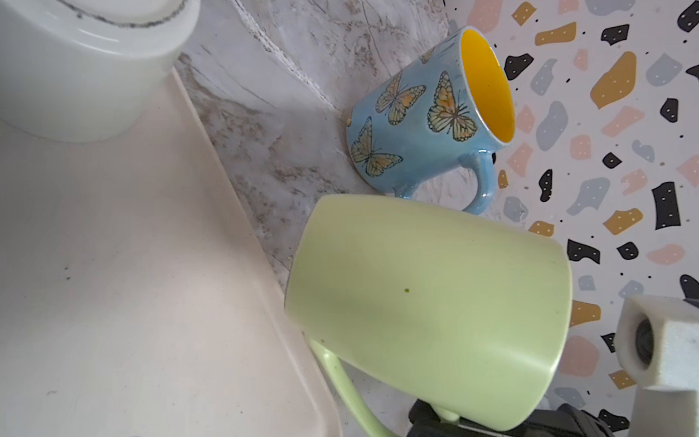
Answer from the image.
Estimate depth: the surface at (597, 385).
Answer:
Around 53.4 cm.
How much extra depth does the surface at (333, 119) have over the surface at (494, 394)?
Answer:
Around 19.5 cm.
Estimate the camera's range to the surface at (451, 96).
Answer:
Around 25.5 cm.
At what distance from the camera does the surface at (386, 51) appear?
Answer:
Around 40.6 cm.
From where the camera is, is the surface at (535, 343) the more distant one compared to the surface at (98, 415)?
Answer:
No.
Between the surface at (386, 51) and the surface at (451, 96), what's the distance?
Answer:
Around 17.6 cm.
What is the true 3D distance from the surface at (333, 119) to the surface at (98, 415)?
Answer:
Around 24.7 cm.
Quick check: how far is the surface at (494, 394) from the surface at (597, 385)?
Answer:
Around 53.7 cm.
